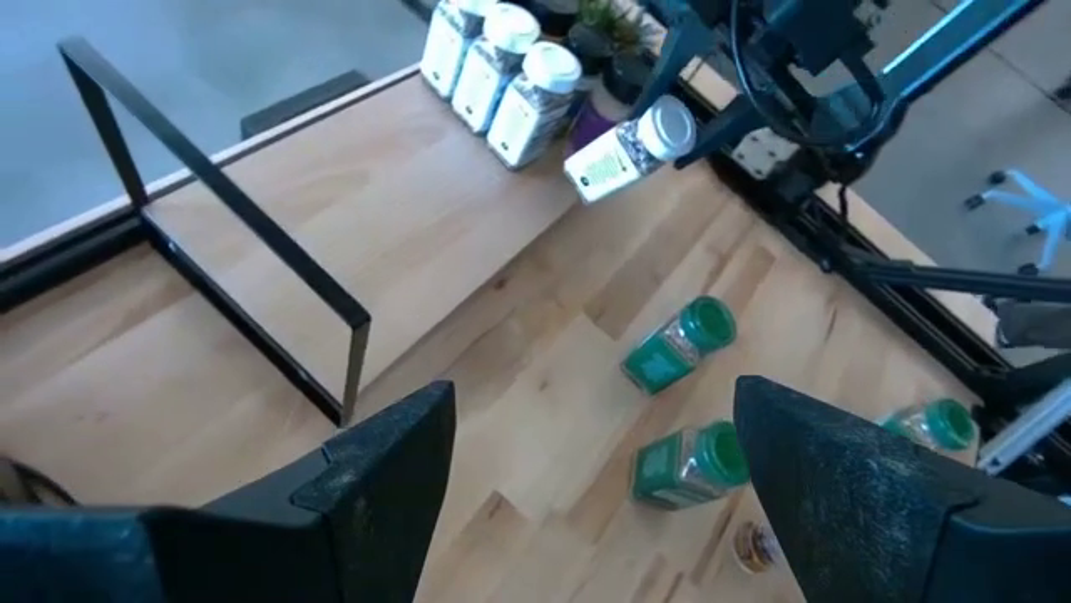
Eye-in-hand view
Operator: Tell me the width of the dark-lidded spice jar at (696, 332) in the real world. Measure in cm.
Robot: 4.2
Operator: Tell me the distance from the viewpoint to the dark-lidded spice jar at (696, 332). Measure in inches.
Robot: 16.4
